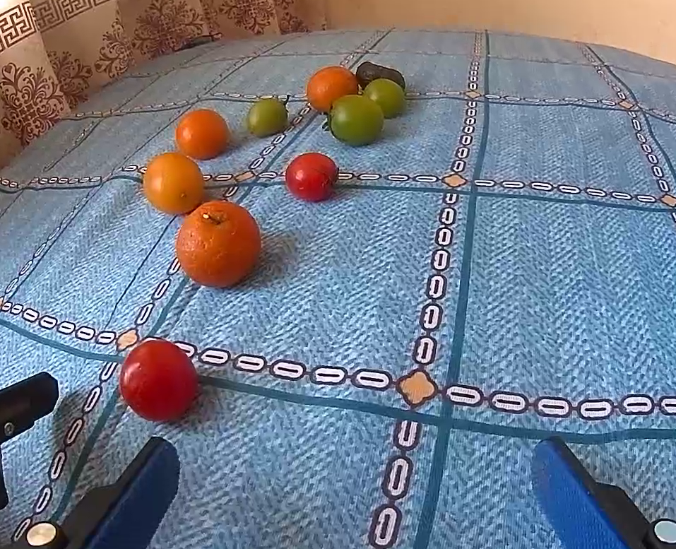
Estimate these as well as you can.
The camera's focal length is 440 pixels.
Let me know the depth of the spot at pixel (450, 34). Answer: 48.1 cm
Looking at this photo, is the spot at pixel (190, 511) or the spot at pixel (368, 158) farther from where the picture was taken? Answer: the spot at pixel (368, 158)
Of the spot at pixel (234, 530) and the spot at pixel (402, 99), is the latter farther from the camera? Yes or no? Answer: yes
